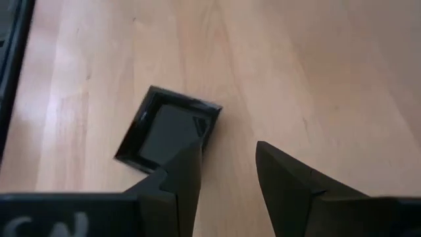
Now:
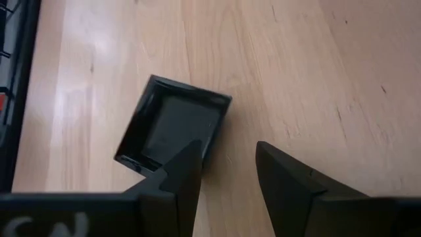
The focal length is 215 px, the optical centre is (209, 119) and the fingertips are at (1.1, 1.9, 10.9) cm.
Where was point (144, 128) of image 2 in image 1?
[143, 131]
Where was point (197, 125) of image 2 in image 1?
[191, 129]
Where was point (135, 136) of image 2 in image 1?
[135, 138]
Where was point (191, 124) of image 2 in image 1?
[185, 129]
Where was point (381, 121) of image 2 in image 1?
[334, 130]
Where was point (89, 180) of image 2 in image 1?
[85, 179]
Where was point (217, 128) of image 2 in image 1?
[210, 131]
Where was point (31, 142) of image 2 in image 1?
[20, 143]
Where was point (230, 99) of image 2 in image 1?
[220, 108]
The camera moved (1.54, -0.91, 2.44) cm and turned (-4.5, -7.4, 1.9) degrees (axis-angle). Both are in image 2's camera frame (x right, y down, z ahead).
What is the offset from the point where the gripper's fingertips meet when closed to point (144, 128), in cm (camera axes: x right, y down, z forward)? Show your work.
Same point in image 1: (143, 131)
Lens distortion: small
Corrected for the turn = (143, 131) rotated by (4.5, 7.4, -1.9) degrees = (173, 116)
Parallax in x = 173 - 144 = 29 px
Pixels from centre = 173 - 209 = -36 px
Depth = (focal length * move right - pixels from centre * move ahead) / parallax = (215 * 1.54 - (-36) * 2.44) / 29 = (331.1 - (-87.84)) / 29 = 418.94 / 29 = 14.4 cm
Right of the camera = (x - centre x) * depth / focal length = (144 - 209) * 14.4 / 215 = -4.4 cm
Down from the camera = (y - centre y) * depth / focal length = (128 - 119) * 14.4 / 215 = 0.6 cm
From the fingertips = (right, down, depth) - fingertips = (-4.4, 0.6, 14.4) - (1.1, 1.9, 10.9) = (-5.5, -1.3, 3.5) cm
Between the fingers? no
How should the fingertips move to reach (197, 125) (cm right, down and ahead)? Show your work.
Same point in image 1: (191, 129)
Lens distortion: small
Corrected for the turn = (191, 129) rotated by (4.5, 7.4, -1.9) degrees = (219, 112)
Parallax in x = 219 - 197 = 22 px
Pixels from centre = 219 - 209 = 10 px
Depth = (focal length * move right - pixels from centre * move ahead) / parallax = (215 * 1.54 - 10 * 2.44) / 22 = (331.1 - 24.4) / 22 = 306.7 / 22 = 13.9 cm
Right of the camera = (x - centre x) * depth / focal length = (197 - 209) * 13.9 / 215 = -0.8 cm
Down from the camera = (y - centre y) * depth / focal length = (125 - 119) * 13.9 / 215 = 0.4 cm
From the fingertips = (right, down, depth) - fingertips = (-0.8, 0.4, 13.9) - (1.1, 1.9, 10.9) = (-1.9, -1.5, 3.0) cm
Between the fingers? no
